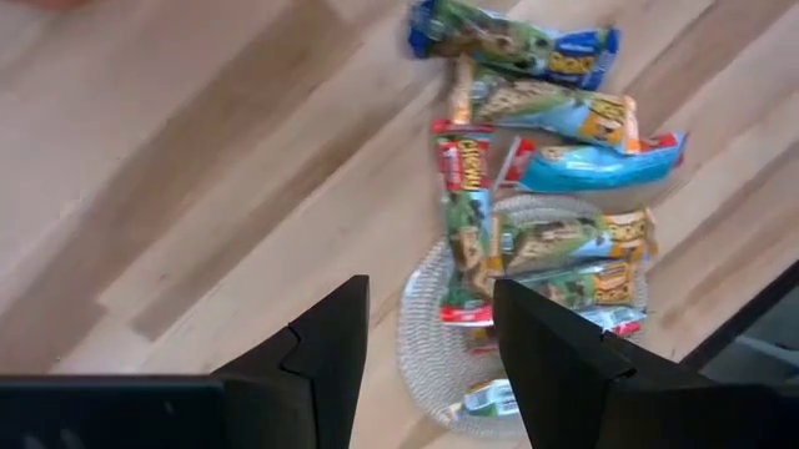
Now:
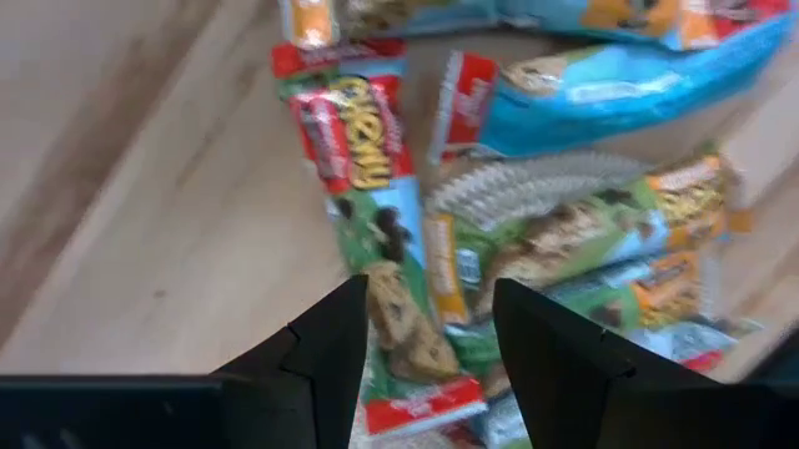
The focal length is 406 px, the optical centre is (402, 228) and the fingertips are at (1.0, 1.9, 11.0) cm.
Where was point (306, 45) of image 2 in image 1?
[454, 122]
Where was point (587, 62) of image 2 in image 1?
[577, 152]
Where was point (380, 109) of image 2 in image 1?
[479, 155]
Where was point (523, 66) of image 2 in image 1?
[548, 148]
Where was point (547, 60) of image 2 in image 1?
[559, 147]
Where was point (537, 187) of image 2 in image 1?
[545, 211]
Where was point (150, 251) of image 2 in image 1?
[347, 206]
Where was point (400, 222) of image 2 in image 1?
[481, 209]
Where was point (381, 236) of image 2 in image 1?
[472, 213]
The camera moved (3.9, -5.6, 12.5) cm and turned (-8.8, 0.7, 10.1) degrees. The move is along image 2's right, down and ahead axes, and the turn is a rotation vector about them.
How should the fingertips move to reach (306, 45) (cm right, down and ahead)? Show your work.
In image 1: (454, 122)
Lens distortion: small
With the camera's turn undone = (454, 122) rotated by (8.8, -0.7, -10.1) degrees = (426, 45)
Disparity in x = 426 - 306 = 120 px
Pixels from centre = 426 - 402 = 24 px
Depth = (focal length × move right - pixels from centre × move ahead) / disparity = (406 × 3.9 - 24 × 12.5) / 120 = (1583.4 - 300) / 120 = 1283.4 / 120 = 10.7 cm
Right of the camera = (x - centre x) × depth / focal length = (306 - 402) × 10.7 / 406 = -2.5 cm
Down from the camera = (y - centre y) × depth / focal length = (45 - 228) × 10.7 / 406 = -4.8 cm
Offset = (right, down, depth) - fingertips = (-2.5, -4.8, 10.7) - (1.0, 1.9, 11.0) = (-3.5, -6.7, -0.3) cm
If I closed now, would that point be between the fingertips? no
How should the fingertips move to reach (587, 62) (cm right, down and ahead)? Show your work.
In image 1: (577, 152)
Lens distortion: small
With the camera's turn undone = (577, 152) rotated by (8.8, -0.7, -10.1) degrees = (557, 55)
Disparity in x = 557 - 587 = -30 px
Pixels from centre = 557 - 402 = 155 px
Depth = (focal length × move right - pixels from centre × move ahead) / disparity = (406 × 3.9 - 155 × 12.5) / (-30) = (1583.4 - 1937.5) / (-30) = -354.1 / (-30) = 11.8 cm
Right of the camera = (x - centre x) × depth / focal length = (587 - 402) × 11.8 / 406 = 5.4 cm
Down from the camera = (y - centre y) × depth / focal length = (62 - 228) × 11.8 / 406 = -4.8 cm
Offset = (right, down, depth) - fingertips = (5.4, -4.8, 11.8) - (1.0, 1.9, 11.0) = (4.4, -6.7, 0.8) cm
If I closed now, would that point be between the fingertips? no
